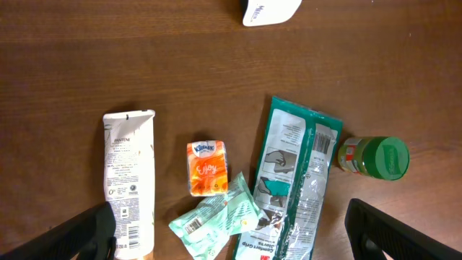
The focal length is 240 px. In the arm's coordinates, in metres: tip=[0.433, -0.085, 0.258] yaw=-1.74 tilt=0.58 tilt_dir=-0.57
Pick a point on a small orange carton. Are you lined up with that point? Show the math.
Small orange carton: pixel (207, 163)
Spot straight below the gripper: (188, 166)
Gap right in the image: about 0.026 m
Gap up in the image: about 0.004 m
Image right, in the arm's axes = (cos(yaw), sin(yaw)) = (cos(-1.74), sin(-1.74)) = (-0.168, -0.986)
Image up, in the arm's axes = (-sin(yaw), cos(yaw)) = (0.986, -0.168)
Move = gap right * image right + gap up * image up = 0.026 * (-0.168, -0.986) + 0.004 * (0.986, -0.168) = (0.000, -0.026) m
New position = tip + move = (0.433, -0.085) + (0.000, -0.026) = (0.433, -0.111) m
Length of the move = sqrt(0.000^2 + (-0.026)^2) = 0.026 m
Lined up (within 0.02 m)? 0.026 >= 0.02, so no
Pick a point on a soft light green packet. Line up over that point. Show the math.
Soft light green packet: pixel (224, 217)
Spot straight below the gripper: (188, 166)
Gap right in the image: about 0.050 m
Gap up in the image: about -0.071 m
Image right, in the arm's axes = (cos(yaw), sin(yaw)) = (cos(-1.74), sin(-1.74)) = (-0.168, -0.986)
Image up, in the arm's axes = (-sin(yaw), cos(yaw)) = (0.986, -0.168)
Move = gap right * image right + gap up * image up = 0.050 * (-0.168, -0.986) + (-0.071) * (0.986, -0.168) = (-0.078, -0.037) m
New position = tip + move = (0.433, -0.085) + (-0.078, -0.037) = (0.355, -0.122) m
Length of the move = sqrt((-0.078)^2 + (-0.037)^2) = 0.086 m
Lined up already (within 0.02 m)? 0.086 >= 0.02, so no
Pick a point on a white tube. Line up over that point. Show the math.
White tube: pixel (128, 126)
Spot straight below the gripper: (188, 166)
Gap right in the image: about -0.080 m
Gap up in the image: about 0.054 m
Image right, in the arm's axes = (cos(yaw), sin(yaw)) = (cos(-1.74), sin(-1.74)) = (-0.168, -0.986)
Image up, in the arm's axes = (-sin(yaw), cos(yaw)) = (0.986, -0.168)
Move = gap right * image right + gap up * image up = -0.080 * (-0.168, -0.986) + 0.054 * (0.986, -0.168) = (0.067, 0.070) m
New position = tip + move = (0.433, -0.085) + (0.067, 0.070) = (0.500, -0.015) m
Length of the move = sqrt(0.067^2 + 0.070^2) = 0.097 m
Lined up already (within 0.02 m)? 0.097 >= 0.02, so no
